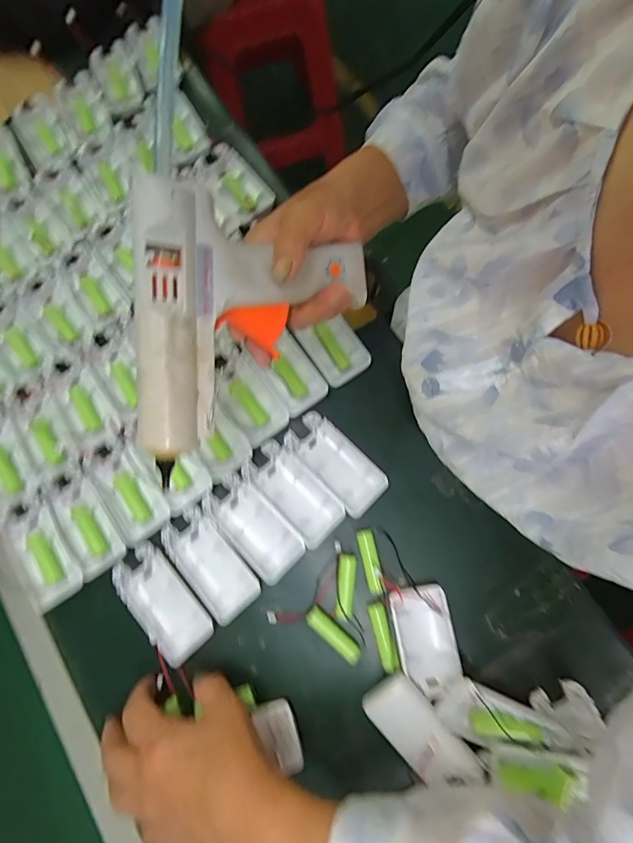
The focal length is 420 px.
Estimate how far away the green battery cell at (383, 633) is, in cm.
35.1
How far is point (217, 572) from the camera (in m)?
0.362
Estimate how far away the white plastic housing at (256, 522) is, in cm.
37.3
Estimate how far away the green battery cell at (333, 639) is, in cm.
35.4
